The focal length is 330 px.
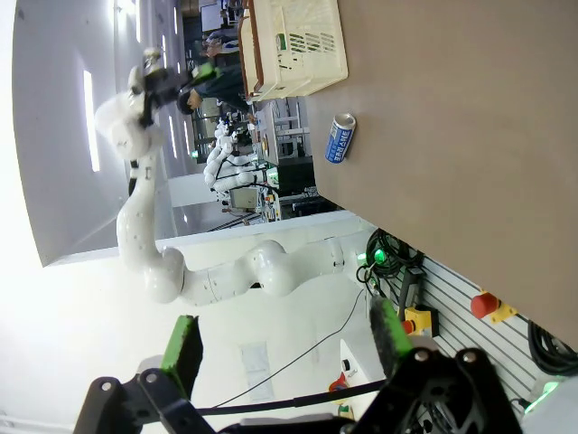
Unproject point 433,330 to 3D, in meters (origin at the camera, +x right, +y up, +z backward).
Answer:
(0.360, -0.266, -0.719)

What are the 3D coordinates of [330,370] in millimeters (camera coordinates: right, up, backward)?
(307, -1087, -2220)

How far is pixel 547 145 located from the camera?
23.9 centimetres

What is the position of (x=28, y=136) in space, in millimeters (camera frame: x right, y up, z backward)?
(-1876, 621, -1732)

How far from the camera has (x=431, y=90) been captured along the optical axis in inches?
16.29

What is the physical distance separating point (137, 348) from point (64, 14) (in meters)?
2.940

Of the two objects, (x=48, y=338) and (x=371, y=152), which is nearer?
(x=371, y=152)

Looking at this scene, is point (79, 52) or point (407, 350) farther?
point (79, 52)

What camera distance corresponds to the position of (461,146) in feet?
1.243

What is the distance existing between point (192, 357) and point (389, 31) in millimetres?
563

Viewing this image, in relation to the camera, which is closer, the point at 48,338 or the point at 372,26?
the point at 372,26

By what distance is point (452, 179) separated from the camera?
0.413 metres

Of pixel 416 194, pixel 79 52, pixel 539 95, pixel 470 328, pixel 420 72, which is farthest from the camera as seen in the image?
pixel 79 52

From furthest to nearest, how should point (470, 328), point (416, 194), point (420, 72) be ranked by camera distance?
1. point (470, 328)
2. point (416, 194)
3. point (420, 72)

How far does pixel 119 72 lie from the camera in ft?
11.805

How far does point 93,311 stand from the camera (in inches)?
74.62

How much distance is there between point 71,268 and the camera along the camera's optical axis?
1.828 metres

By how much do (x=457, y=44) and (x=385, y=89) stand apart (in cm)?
21.8

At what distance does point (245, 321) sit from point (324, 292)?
0.550m

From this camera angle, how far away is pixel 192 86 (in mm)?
713

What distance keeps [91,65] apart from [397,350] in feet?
12.506

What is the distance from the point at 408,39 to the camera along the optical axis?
42.7 centimetres

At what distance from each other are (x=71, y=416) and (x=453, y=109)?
10.457 feet
